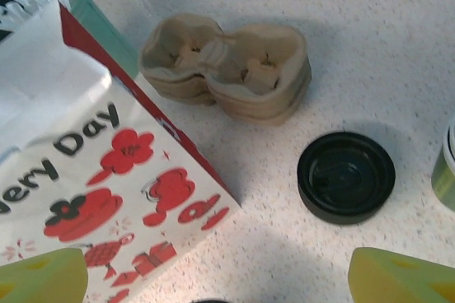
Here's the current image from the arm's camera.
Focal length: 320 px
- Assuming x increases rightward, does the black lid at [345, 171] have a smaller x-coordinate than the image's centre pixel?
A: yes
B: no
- B: no
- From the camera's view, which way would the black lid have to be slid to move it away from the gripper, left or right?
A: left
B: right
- B: right
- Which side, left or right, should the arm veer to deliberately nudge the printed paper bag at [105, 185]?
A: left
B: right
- A: left
